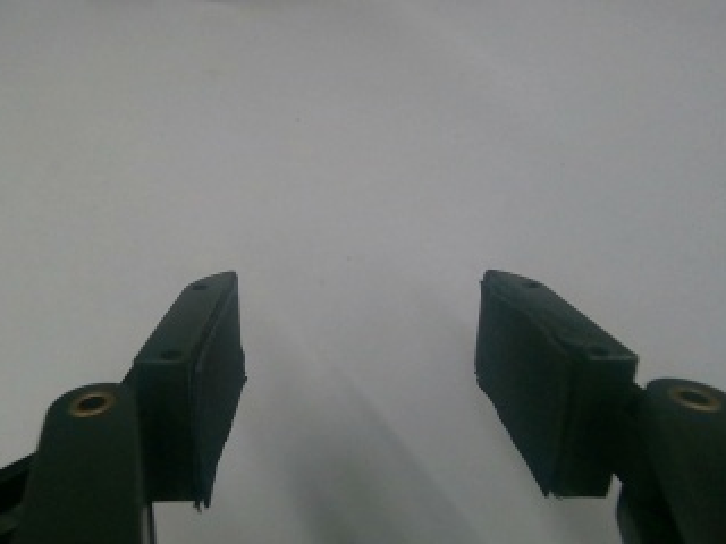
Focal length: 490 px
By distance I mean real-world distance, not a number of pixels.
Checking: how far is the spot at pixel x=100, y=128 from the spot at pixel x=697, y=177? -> It's about 24.4 cm.
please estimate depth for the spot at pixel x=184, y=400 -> About 6.6 cm.
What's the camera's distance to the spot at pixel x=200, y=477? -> Around 6.8 cm.
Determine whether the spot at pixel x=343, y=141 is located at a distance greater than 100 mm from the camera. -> Yes
